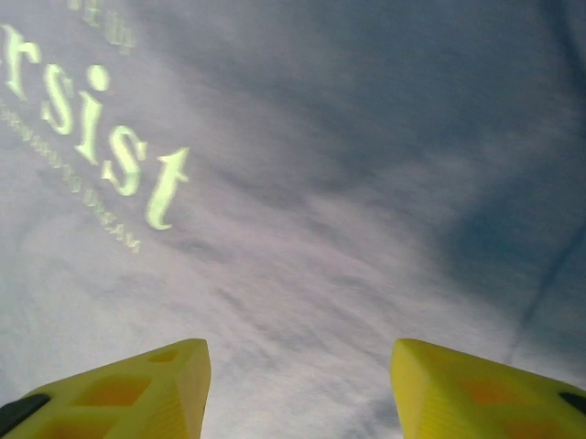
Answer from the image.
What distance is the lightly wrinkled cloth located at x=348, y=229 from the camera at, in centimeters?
Estimated at 11.9 centimeters.
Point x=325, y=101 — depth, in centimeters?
11.0 centimeters from the camera.
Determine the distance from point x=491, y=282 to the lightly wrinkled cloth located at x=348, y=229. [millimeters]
roughly 45 millimeters
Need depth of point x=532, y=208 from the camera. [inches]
Somewhere near 3.6 inches.
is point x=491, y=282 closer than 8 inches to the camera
yep
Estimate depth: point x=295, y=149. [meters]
Approximately 0.120 meters.
